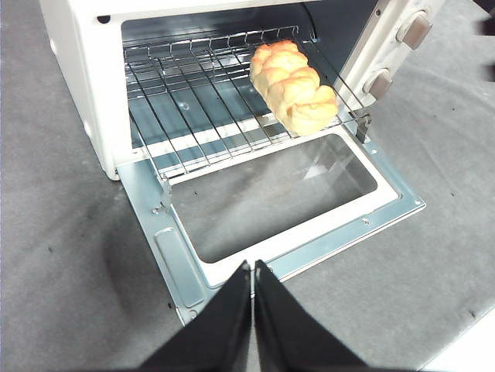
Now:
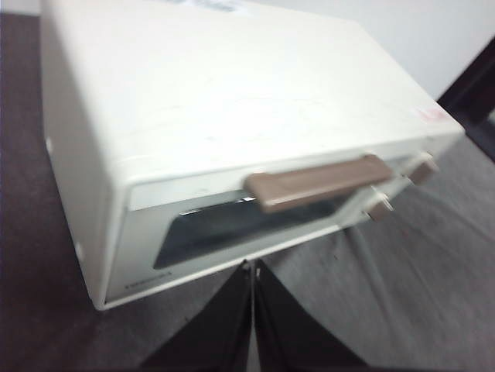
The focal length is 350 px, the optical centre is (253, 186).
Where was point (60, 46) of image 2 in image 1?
out of view
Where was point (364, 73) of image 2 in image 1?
out of view
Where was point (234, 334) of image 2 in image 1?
on the gripper
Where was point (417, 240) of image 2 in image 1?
[430, 125]
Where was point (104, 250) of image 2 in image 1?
[94, 104]
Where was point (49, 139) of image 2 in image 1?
[51, 40]
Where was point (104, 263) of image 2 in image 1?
[99, 120]
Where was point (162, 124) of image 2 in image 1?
out of view
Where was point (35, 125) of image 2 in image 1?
[45, 40]
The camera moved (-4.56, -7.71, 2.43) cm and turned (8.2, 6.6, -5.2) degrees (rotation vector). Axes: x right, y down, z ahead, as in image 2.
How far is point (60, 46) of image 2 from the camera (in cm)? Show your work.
Match in image 1: out of view, so can't triangulate
Depth ≈ 22.7 cm
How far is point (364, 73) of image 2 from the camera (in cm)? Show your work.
Match in image 1: out of view, so can't triangulate
Depth ≈ 36.6 cm
